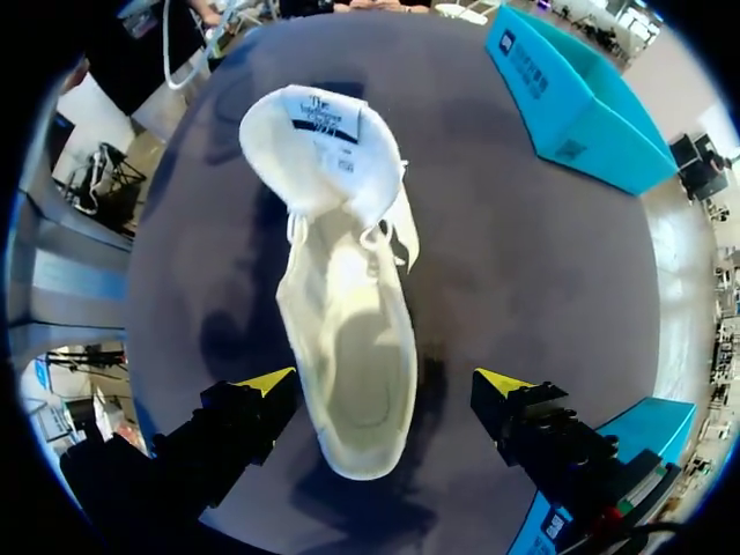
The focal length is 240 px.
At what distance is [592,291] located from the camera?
243 millimetres

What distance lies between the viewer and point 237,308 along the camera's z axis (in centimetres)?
22.8

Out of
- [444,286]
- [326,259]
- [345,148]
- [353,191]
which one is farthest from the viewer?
[444,286]

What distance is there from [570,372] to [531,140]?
0.331 meters

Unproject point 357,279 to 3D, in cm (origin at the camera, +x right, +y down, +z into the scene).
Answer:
(-2.6, -0.5, 22.0)

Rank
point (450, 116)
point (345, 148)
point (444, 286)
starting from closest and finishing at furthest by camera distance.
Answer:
point (345, 148)
point (444, 286)
point (450, 116)

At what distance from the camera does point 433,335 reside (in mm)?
231

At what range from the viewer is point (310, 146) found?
0.104 meters

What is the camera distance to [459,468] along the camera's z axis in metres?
0.210

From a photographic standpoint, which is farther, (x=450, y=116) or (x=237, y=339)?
(x=450, y=116)

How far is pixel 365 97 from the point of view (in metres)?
0.273

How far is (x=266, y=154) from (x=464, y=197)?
219 millimetres

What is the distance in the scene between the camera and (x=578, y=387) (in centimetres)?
22.4

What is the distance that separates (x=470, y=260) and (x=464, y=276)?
0.062 feet

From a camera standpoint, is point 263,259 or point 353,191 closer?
point 353,191

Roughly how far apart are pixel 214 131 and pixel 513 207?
1.516 ft

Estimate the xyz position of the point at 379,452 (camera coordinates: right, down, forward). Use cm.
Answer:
(-0.4, 9.6, 11.5)

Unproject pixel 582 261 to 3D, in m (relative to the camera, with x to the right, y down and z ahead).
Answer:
(0.262, -0.030, 0.248)

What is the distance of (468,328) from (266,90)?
473 mm

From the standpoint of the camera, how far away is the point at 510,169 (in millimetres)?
261

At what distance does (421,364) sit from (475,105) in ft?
1.202

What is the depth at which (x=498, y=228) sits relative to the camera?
249 millimetres

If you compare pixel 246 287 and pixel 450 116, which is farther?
pixel 450 116
